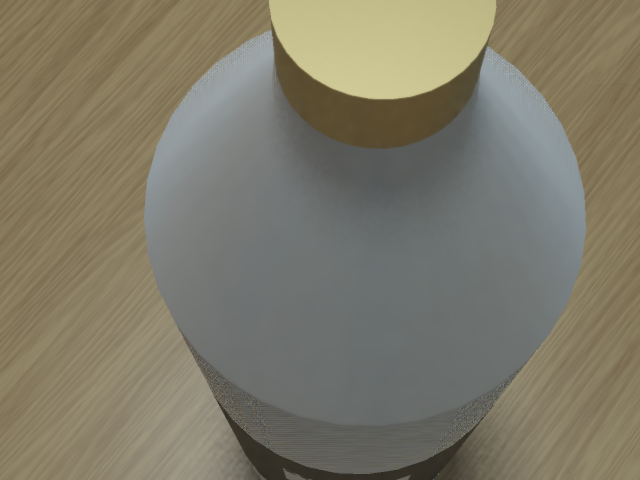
estimated 3D distance, the surface at 253,476 to the bottle near 363,233:
27.8 cm.
the bottle near 363,233 camera range:
17.2 cm.
farther object (the surface at 634,154 | the surface at 219,345):
The surface at 634,154.
the surface at 414,392 to the surface at 634,154 straight line:
30.5 cm.
sensor-to-surface at 254,447 distance:
30.3 cm.
